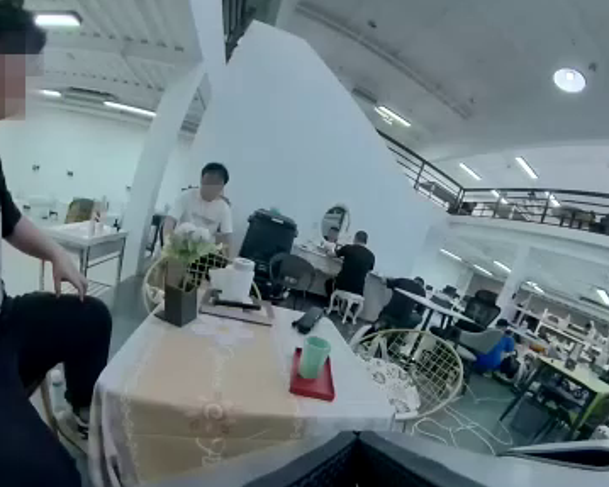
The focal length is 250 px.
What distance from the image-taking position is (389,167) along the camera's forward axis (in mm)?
4148

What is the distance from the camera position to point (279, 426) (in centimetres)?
39.6

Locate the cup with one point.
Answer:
(314, 357)

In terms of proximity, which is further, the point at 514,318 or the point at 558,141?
the point at 514,318

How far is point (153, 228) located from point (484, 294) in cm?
406.0

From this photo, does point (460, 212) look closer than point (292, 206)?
No

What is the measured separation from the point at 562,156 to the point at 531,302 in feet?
10.082

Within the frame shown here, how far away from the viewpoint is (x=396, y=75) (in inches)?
165.95

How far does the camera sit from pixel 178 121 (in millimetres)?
2527

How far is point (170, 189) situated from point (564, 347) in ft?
22.027

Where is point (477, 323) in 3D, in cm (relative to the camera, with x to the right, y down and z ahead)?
(190.4, 81.4, 230.6)

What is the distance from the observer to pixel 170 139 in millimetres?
2522

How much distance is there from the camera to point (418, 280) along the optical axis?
3.338m

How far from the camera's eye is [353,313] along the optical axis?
335.7 centimetres

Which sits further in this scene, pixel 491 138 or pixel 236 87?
pixel 491 138

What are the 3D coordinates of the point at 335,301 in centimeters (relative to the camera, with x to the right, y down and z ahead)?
(41.3, 79.0, 344.8)

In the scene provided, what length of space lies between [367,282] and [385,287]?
0.326m

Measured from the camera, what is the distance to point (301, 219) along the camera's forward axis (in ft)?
12.420
